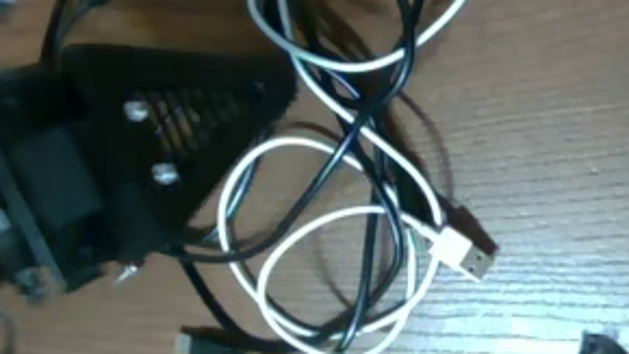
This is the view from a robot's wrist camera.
Operator: Point column 426, row 153 is it farther from camera than point column 7, row 109? True or false?
Robot: true
Operator: quick check: point column 90, row 335 or point column 395, row 342 closer to cam?
Robot: point column 395, row 342
Operator: How far away does point column 237, row 329 sit from the point where this was shot? Roughly is fine. Spell it out.
Robot: three hundred sixty-eight millimetres
